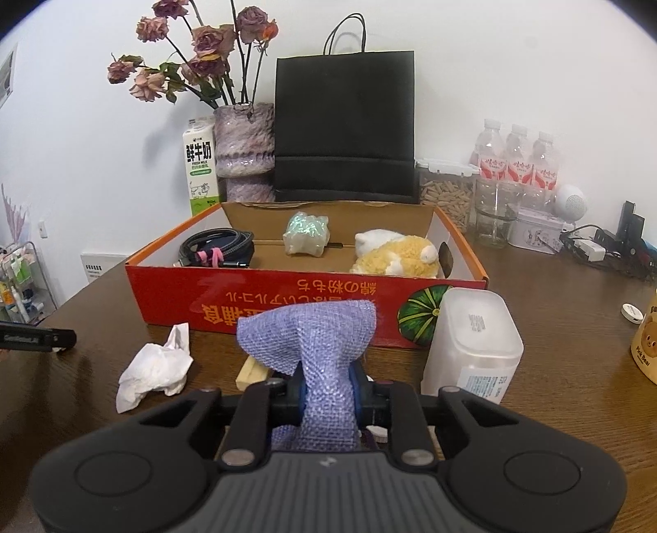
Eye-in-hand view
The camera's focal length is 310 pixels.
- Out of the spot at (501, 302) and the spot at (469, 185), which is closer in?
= spot at (501, 302)
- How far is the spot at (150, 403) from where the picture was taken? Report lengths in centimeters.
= 19.9
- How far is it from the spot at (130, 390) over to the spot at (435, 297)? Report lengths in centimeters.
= 24.5
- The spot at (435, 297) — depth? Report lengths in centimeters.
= 22.1
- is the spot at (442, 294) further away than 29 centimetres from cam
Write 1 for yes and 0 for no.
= 0
